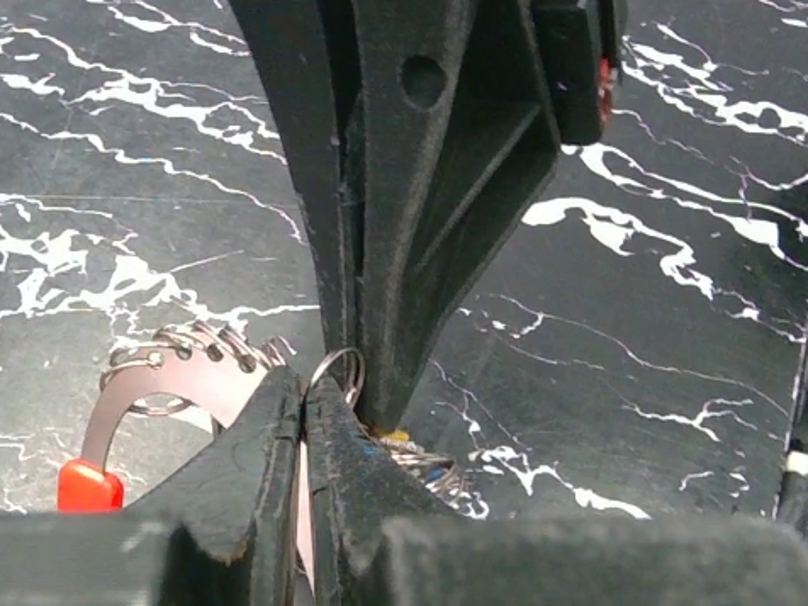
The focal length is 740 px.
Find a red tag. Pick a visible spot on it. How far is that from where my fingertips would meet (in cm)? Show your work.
Where the fingertips would meet: pixel (302, 386), depth ~ 14.9 cm
Red tag: pixel (90, 488), depth ~ 17.7 cm
Ahead = object depth - fingertip depth = 17.7 - 14.9 = 2.8 cm
Right of the fingertips ~ -5.2 cm
Down from the fingertips ~ 2.8 cm
Total distance = sqrt(ahead**2 + right**2 + down**2) = sqrt(2.8**2 + (-5.2)**2 + 2.8**2) = 6.5 cm
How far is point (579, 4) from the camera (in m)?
0.132
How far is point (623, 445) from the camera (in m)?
0.246
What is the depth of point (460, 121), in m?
0.149
